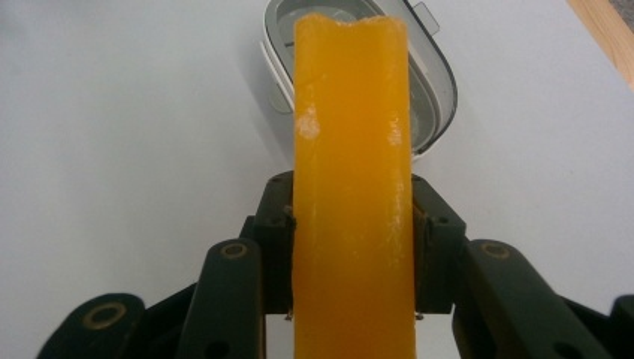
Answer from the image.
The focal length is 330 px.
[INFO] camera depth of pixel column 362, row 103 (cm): 8
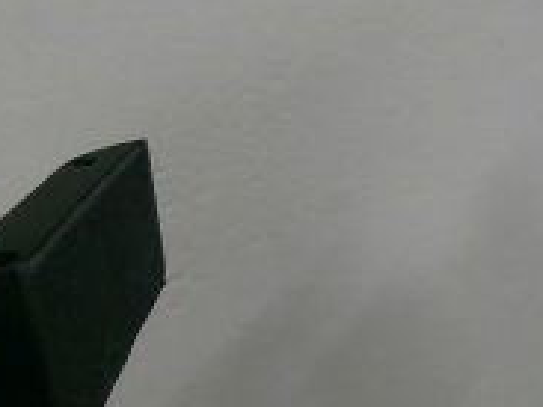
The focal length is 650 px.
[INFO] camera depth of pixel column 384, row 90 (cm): 16
